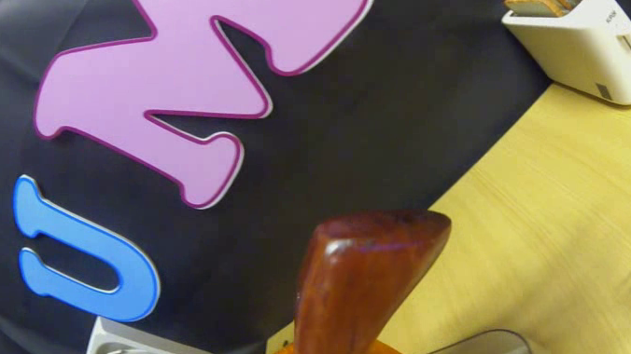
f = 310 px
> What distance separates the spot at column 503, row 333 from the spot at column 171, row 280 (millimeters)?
495mm
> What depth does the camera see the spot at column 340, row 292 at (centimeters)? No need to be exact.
7cm
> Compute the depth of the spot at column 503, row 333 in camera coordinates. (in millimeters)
250mm
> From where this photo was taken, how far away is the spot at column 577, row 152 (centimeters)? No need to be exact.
30cm
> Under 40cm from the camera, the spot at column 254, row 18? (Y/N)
Y
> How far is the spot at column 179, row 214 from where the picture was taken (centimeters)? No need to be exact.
38cm
